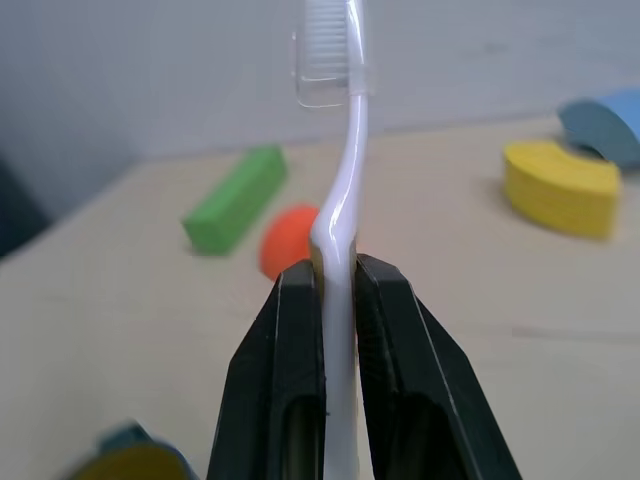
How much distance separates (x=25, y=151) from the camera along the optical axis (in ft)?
2.82

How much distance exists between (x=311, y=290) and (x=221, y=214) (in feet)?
1.18

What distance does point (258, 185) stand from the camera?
49.0cm

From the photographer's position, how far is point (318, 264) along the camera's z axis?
9.0 cm

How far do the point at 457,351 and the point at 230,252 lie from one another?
0.40 meters

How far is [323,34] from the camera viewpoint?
0.14 metres

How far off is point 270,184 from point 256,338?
18.14 inches

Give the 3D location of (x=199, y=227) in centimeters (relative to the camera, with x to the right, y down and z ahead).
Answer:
(-12.4, -1.3, 42.5)

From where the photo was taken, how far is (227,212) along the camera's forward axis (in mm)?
429

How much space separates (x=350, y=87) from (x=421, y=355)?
0.302 ft

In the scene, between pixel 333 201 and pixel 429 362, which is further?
pixel 333 201

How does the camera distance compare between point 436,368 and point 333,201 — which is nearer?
point 436,368

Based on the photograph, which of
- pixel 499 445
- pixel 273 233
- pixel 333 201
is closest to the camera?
pixel 499 445

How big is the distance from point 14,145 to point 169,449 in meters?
0.95

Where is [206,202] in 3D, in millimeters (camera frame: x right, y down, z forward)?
(-122, -42, 446)

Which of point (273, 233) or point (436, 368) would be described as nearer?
point (436, 368)

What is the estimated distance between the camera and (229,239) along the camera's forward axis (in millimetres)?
442

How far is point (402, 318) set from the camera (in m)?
0.07

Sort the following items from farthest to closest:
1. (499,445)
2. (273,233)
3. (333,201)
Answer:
(273,233) > (333,201) > (499,445)

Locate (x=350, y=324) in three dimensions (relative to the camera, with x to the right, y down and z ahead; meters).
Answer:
(0.008, 0.019, 0.087)

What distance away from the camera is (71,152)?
840mm

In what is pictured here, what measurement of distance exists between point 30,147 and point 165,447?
0.92 metres

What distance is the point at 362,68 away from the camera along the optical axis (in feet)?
0.41
